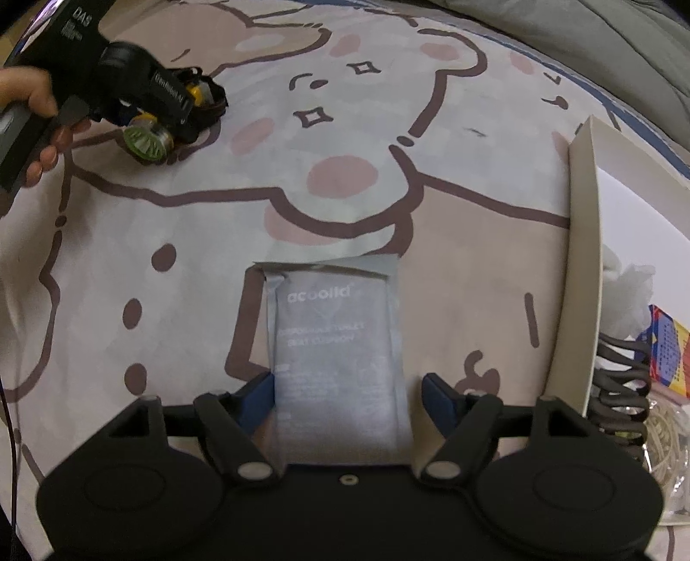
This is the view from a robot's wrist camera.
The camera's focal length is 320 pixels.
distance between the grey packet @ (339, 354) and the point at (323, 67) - 29 centimetres
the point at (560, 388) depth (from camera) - 15 centimetres
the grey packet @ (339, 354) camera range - 16 centimetres
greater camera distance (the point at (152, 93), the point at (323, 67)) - The point at (323, 67)
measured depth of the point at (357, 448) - 14 centimetres
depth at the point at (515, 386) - 17 centimetres
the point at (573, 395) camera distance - 13 centimetres
